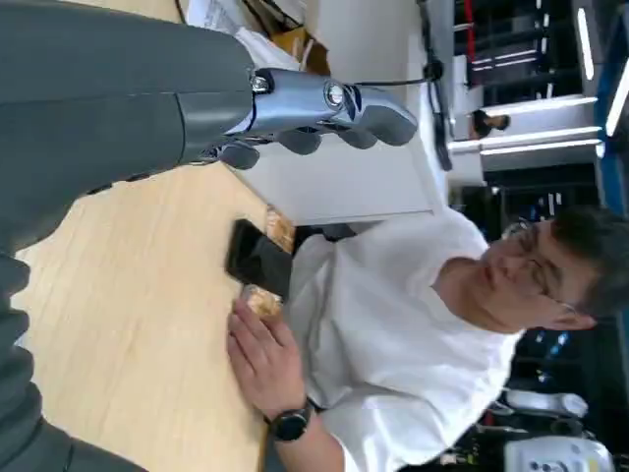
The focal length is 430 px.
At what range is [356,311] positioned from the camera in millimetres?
733

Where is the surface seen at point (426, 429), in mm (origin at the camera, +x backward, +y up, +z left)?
(-619, -280, -161)

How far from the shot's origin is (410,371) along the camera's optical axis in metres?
0.663

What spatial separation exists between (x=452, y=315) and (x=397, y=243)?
6.35 inches

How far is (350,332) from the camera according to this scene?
715 millimetres

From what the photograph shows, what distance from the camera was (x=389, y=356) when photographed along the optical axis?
2.229 feet

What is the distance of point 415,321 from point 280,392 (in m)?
0.278

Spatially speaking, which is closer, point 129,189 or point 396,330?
point 129,189

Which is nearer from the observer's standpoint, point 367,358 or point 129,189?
point 129,189

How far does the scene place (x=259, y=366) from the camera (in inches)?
20.56

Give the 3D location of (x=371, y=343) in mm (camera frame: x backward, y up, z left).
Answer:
(-697, -175, -93)

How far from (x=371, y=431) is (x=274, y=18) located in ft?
1.964

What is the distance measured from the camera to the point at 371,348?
69.3cm

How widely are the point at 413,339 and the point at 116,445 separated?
0.463 metres

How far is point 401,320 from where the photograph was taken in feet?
2.328

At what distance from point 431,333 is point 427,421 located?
0.134 meters

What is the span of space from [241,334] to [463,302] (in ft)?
1.179

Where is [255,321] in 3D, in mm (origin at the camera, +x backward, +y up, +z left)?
(-541, -108, 76)

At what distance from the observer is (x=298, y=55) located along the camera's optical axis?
1.889 ft

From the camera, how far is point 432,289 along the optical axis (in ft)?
2.345
